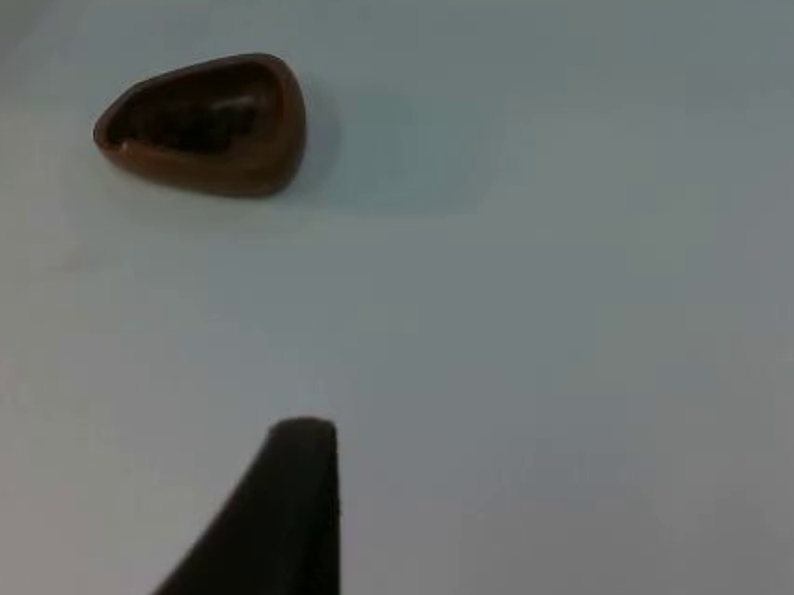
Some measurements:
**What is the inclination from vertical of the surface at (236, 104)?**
61 degrees

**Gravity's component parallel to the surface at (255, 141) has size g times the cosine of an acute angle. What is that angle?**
70 degrees

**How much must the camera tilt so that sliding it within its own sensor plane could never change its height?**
35 degrees

